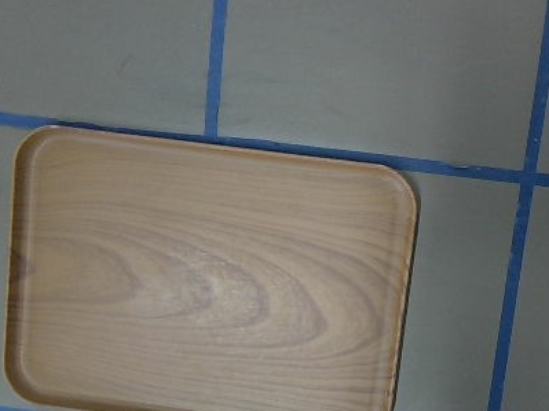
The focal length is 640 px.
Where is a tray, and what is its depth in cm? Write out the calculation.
Location: (200, 285)
Endpoints: (10, 261), (404, 311)
Apparent size = sqrt((404 - 10)^2 + (311 - 261)^2) = 397 px
Physical size: about 31.1 cm
Distance = focal length * physical size / apparent size = 640 * 31.1 / 397 = 50.1 cm
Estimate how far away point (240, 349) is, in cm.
50.4
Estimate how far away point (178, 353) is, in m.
0.507
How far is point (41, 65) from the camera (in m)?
0.486
